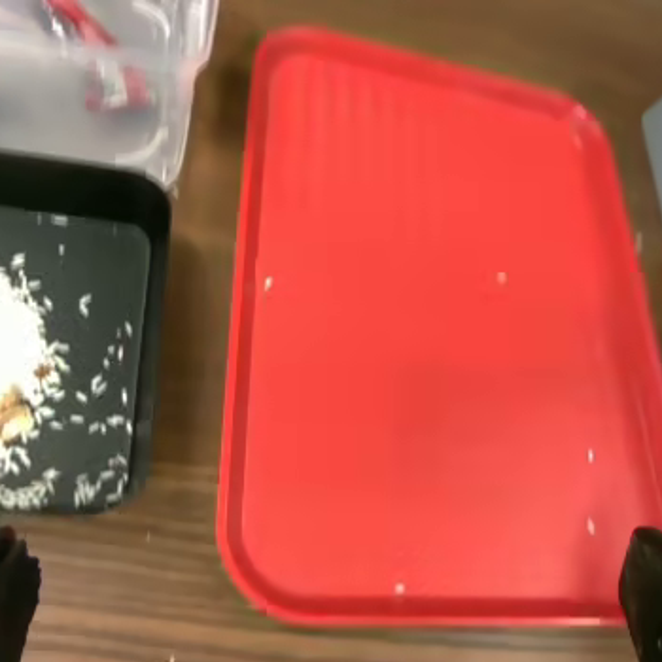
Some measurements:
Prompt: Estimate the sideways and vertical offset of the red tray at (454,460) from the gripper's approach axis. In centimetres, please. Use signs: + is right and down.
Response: [7.5, 15.0]

